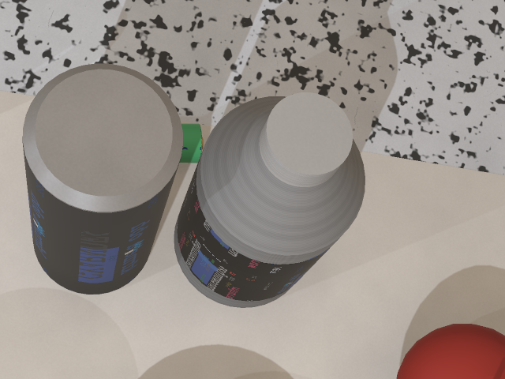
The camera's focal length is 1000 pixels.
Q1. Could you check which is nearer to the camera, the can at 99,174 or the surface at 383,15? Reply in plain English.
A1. The can at 99,174 is nearer.

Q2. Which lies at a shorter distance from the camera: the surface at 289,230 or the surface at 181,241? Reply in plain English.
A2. That's the surface at 289,230.

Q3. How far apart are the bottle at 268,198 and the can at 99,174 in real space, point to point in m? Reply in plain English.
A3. Around 0.063 metres, point to point.

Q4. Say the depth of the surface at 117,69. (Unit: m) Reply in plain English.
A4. It's 0.339 metres away.

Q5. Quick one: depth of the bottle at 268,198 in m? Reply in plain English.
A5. Close to 0.354 metres.

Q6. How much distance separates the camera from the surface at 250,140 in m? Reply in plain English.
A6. 0.357 metres.

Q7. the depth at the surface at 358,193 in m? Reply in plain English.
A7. The camera is 0.376 metres from the surface at 358,193.

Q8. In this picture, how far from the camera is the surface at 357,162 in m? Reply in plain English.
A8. I'd say 0.377 metres.

